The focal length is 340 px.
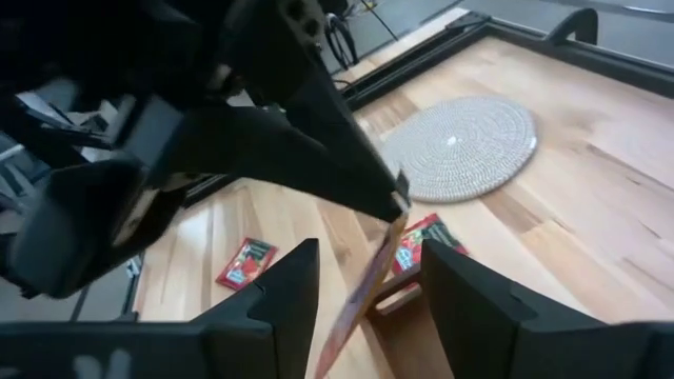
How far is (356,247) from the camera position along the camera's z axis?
0.404 m

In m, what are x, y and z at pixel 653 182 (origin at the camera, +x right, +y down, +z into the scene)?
(0.287, -0.008, 0.309)

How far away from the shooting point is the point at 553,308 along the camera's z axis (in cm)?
6.3

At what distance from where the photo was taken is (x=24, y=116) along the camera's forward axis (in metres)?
0.484

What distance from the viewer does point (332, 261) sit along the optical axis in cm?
40.5

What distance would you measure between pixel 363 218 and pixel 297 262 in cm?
34.8

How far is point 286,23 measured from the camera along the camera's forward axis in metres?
0.090

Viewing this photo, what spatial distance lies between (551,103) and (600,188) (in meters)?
0.150

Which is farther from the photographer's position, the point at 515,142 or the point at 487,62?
the point at 487,62

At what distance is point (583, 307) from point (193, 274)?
46.8cm

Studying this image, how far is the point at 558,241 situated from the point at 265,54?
32.0 centimetres

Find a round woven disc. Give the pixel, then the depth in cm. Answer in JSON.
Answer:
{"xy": [457, 147], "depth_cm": 43.4}

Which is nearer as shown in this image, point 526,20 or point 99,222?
point 99,222

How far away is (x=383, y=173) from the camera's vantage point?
4.30 inches

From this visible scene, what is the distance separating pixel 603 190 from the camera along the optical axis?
32.4 centimetres

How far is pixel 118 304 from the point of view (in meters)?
0.524

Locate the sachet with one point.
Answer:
(368, 276)

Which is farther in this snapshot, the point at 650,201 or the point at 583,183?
the point at 583,183

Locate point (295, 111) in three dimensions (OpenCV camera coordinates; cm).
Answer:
(-1.3, -2.4, 10.2)
